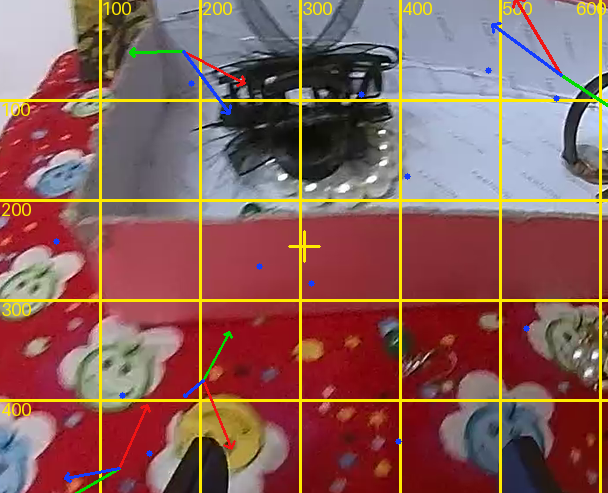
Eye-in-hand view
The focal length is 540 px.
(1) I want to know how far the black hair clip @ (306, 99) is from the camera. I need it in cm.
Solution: approximately 21.6 cm
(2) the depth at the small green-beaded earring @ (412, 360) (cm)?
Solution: approximately 17.1 cm
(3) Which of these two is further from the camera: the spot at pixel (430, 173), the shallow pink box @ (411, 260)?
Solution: the spot at pixel (430, 173)
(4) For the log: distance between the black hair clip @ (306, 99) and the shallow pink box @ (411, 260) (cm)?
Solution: approximately 8.9 cm
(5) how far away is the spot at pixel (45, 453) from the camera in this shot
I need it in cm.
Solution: approximately 14.3 cm
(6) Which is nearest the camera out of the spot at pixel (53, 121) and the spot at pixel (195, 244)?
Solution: the spot at pixel (195, 244)
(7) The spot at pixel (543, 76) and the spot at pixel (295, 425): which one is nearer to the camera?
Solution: the spot at pixel (295, 425)
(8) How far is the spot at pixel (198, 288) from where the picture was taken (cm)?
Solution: approximately 16.7 cm
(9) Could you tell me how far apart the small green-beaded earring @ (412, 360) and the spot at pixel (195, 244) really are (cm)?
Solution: approximately 7.9 cm
